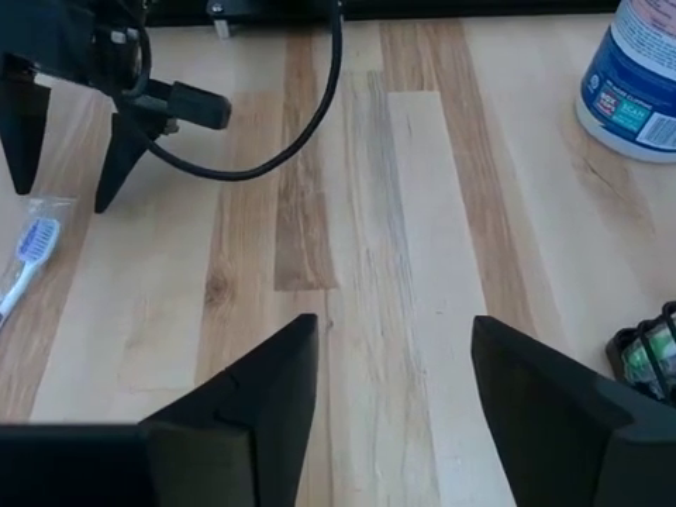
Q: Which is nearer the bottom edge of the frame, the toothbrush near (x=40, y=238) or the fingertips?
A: the fingertips
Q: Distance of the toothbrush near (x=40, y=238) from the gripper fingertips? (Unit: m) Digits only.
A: 0.281
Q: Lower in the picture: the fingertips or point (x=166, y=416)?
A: point (x=166, y=416)
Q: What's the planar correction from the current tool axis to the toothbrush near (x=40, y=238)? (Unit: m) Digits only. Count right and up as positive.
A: -0.212, -0.037
